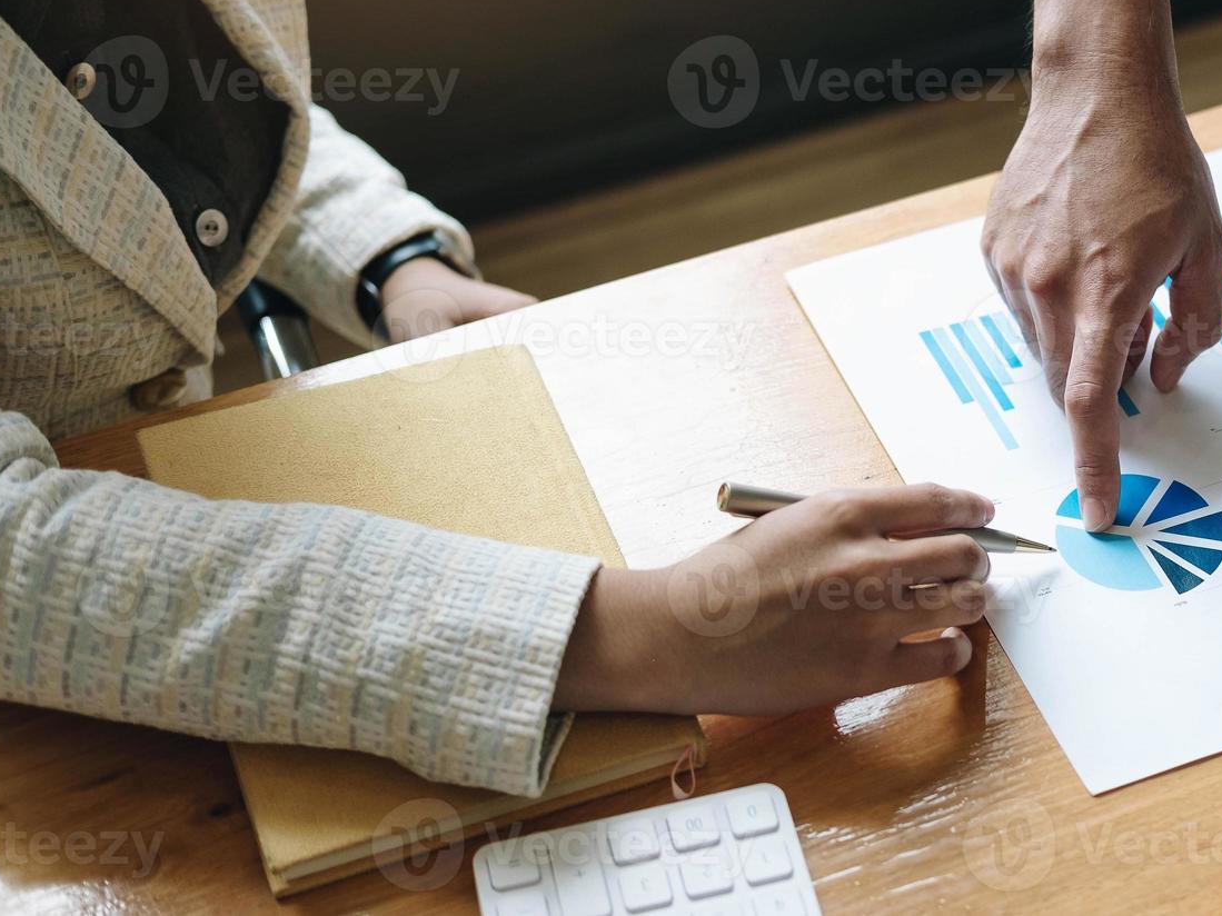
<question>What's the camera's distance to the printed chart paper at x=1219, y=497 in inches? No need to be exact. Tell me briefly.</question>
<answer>Close to 36 inches.</answer>
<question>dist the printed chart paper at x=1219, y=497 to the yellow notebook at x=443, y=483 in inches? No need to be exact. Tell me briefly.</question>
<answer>Approximately 12 inches.</answer>
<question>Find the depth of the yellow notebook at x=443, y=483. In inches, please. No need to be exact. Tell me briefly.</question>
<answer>35 inches.</answer>
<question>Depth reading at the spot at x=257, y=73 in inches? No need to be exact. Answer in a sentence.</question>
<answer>The spot at x=257, y=73 sits about 39 inches away.</answer>
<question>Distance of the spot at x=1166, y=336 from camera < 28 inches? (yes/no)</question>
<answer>No</answer>
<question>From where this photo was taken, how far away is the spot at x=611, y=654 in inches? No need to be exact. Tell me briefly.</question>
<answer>Roughly 32 inches.</answer>
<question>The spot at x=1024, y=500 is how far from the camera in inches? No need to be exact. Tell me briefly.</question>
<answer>Maybe 36 inches.</answer>
